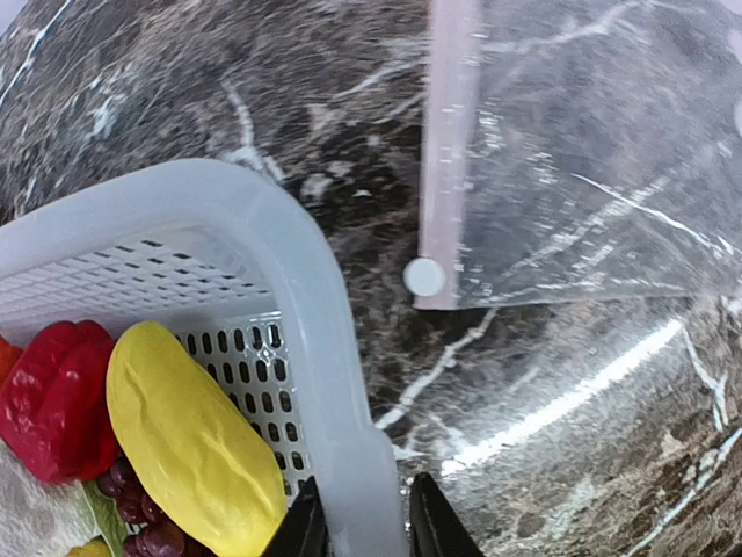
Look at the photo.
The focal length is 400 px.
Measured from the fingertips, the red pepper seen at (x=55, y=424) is 0.14 meters away.
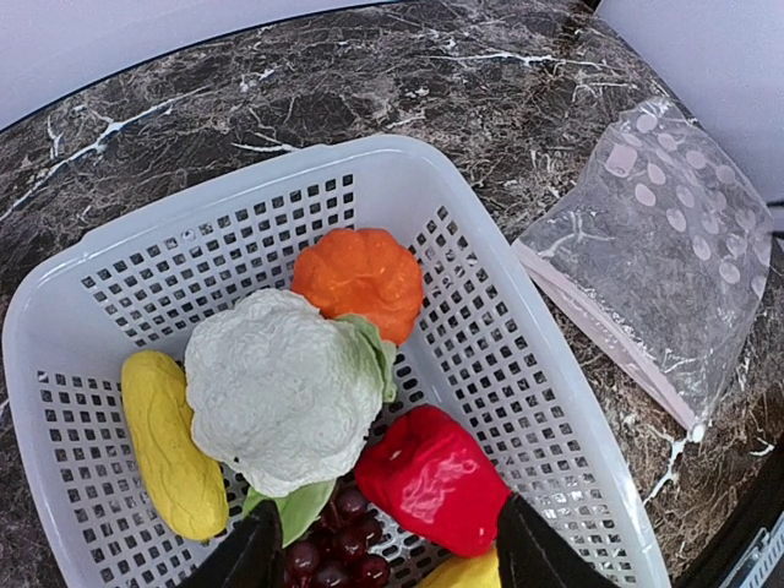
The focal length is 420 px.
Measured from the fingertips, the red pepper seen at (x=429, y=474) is 0.11 meters away.
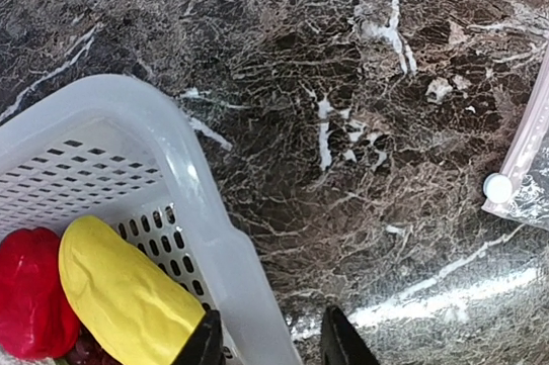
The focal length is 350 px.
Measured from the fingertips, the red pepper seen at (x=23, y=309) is 0.17 meters away.
